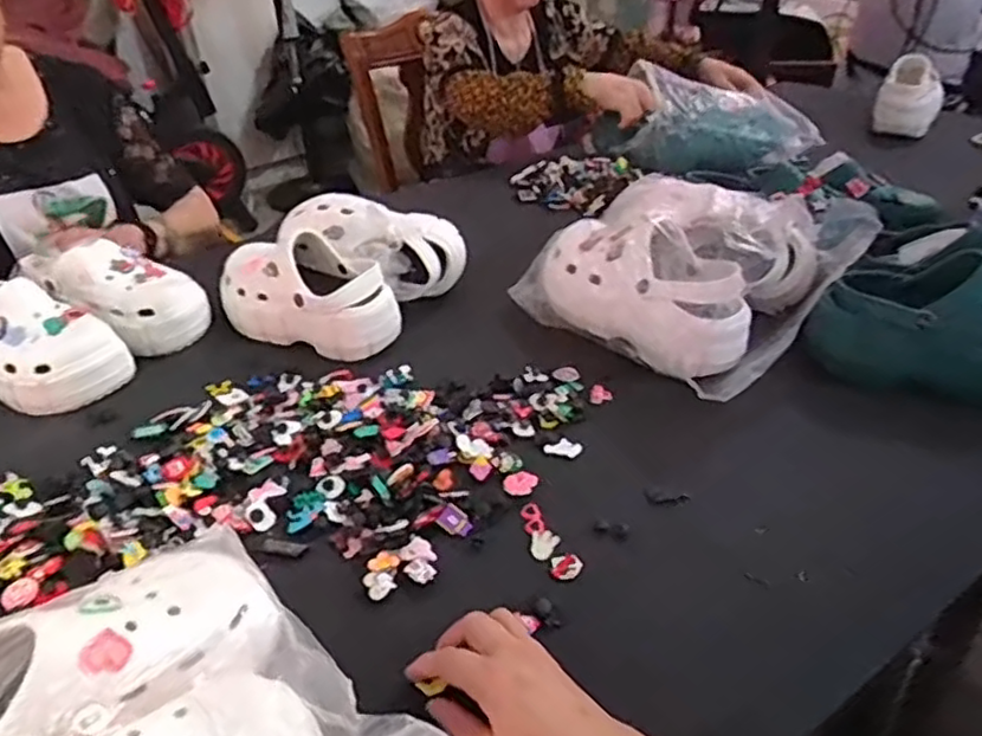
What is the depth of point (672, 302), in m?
0.80
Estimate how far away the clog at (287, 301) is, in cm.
88.1
